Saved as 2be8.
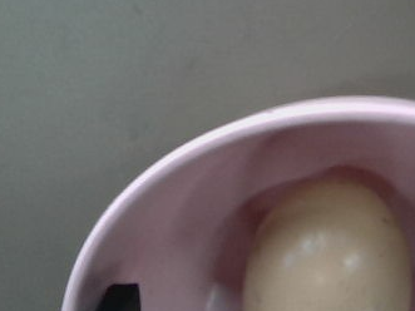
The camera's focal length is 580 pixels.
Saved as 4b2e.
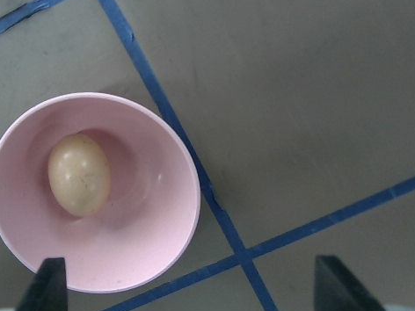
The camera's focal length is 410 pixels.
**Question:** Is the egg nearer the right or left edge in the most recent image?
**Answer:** Left.

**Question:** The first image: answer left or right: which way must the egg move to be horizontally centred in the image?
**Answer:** Left.

